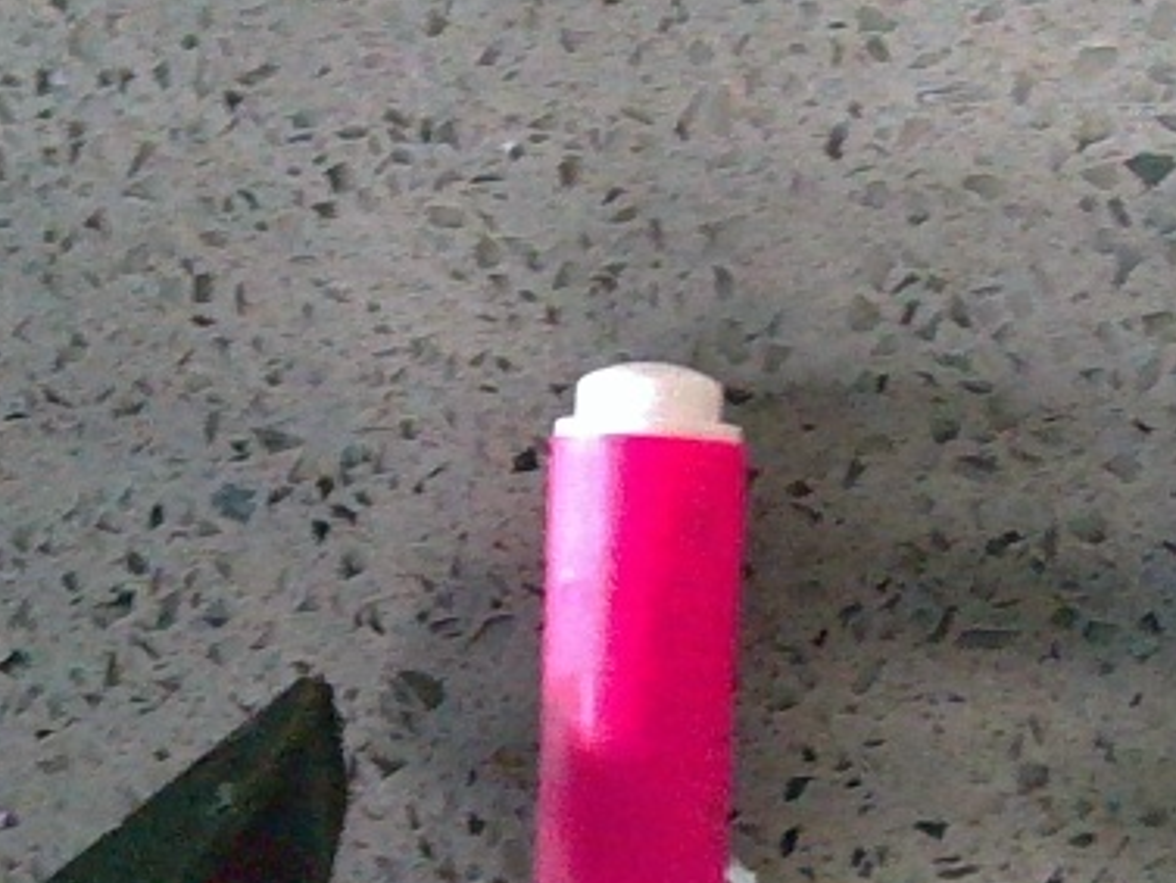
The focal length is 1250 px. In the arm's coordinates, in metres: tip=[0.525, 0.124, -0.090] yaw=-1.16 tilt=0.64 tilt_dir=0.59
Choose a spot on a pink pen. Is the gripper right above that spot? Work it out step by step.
Pink pen: pixel (634, 772)
Where the gripper would land: (781, 716)
Gap right in the image ≈ -0.011 m
Gap up in the image ≈ -0.003 m
Image right, in the arm's axes = (cos(yaw), sin(yaw)) = (cos(-1.16), sin(-1.16)) = (0.399, -0.917)
Image up, in the arm's axes = (-sin(yaw), cos(yaw)) = (0.917, 0.399)
Move = gap right × image right + gap up × image up = -0.011 × (0.399, -0.917) + (-0.003) × (0.917, 0.399) = (-0.007, 0.009) m
Target = tip + move = (0.525, 0.124) + (-0.007, 0.009) = (0.518, 0.133) m
Distance to move = √((-0.007)² + 0.009²) = 0.011 m
Lined up (within 0.02 m)? 0.011 < 0.02, so yes
